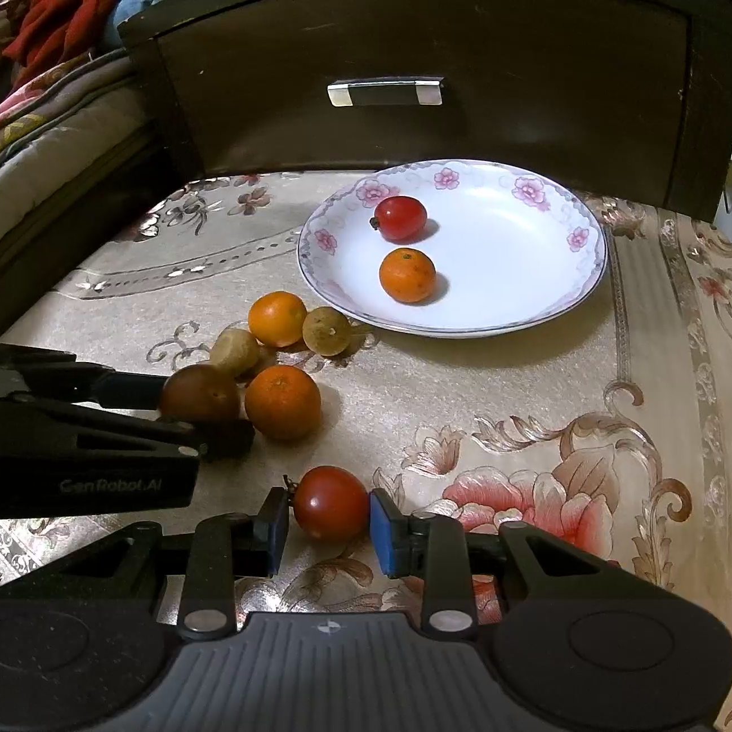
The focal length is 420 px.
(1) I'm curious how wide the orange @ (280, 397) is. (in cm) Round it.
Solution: 4 centimeters wide.
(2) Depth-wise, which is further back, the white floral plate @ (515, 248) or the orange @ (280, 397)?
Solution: The white floral plate is further away.
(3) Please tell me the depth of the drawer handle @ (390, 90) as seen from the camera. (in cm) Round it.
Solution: It's about 24 centimeters away.
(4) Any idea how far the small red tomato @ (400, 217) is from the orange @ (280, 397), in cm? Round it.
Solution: It's about 14 centimeters.
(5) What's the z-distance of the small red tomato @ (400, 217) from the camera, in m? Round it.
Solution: About 0.24 meters from the camera.
